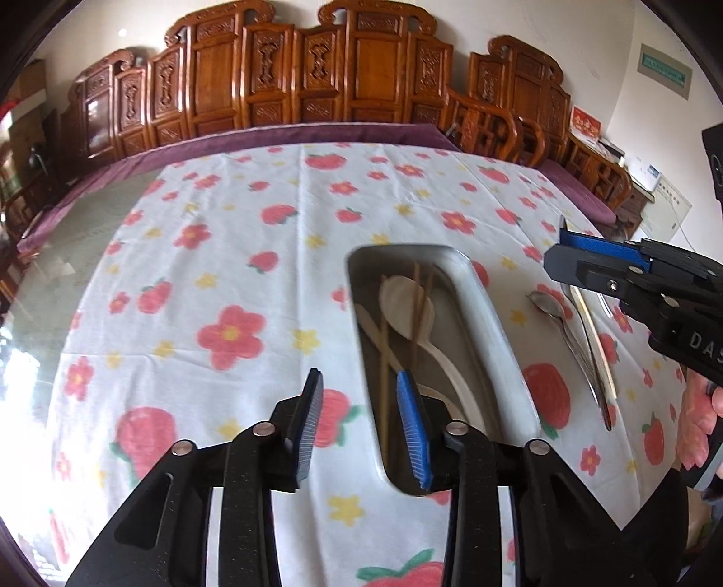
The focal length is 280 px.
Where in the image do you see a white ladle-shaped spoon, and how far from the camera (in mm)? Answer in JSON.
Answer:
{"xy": [409, 303], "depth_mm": 253}

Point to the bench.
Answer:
(218,75)

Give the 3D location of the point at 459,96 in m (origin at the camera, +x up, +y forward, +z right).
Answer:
(0.862, 0.844, 0.402)

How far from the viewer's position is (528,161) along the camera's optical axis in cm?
71.9

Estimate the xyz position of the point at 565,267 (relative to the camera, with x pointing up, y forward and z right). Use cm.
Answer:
(1.9, 10.6, 9.8)

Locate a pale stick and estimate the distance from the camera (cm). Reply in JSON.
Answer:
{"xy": [598, 340], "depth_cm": 27.1}

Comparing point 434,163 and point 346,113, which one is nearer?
point 434,163

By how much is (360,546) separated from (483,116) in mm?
1116

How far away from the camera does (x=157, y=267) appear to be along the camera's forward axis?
0.935 ft

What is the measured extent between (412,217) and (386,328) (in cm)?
20.4

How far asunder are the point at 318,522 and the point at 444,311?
0.228 meters

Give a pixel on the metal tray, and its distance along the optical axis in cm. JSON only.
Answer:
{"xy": [506, 357], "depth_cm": 19.8}

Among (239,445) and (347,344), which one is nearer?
(239,445)

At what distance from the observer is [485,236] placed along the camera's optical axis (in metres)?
0.371

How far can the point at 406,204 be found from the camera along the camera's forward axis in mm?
399

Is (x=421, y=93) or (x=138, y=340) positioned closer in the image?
(x=138, y=340)

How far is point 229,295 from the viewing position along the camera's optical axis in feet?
0.885

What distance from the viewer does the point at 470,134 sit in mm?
840

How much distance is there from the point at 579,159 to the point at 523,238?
1.327 m

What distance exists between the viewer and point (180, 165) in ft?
1.545

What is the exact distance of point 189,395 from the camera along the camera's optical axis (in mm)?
201
